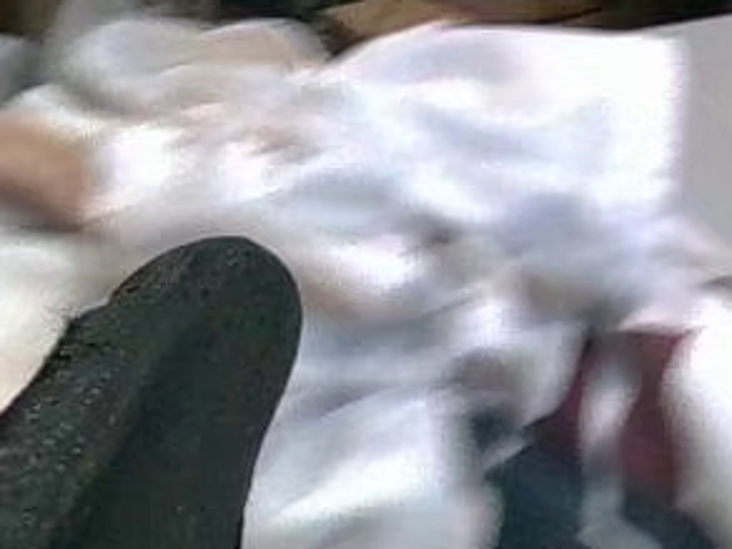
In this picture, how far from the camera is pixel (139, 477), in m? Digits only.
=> 0.071
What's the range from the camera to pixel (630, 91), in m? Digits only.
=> 0.252
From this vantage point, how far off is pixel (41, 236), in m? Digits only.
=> 0.215
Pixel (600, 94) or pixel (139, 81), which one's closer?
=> pixel (600, 94)
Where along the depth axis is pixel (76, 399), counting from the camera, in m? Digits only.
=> 0.071
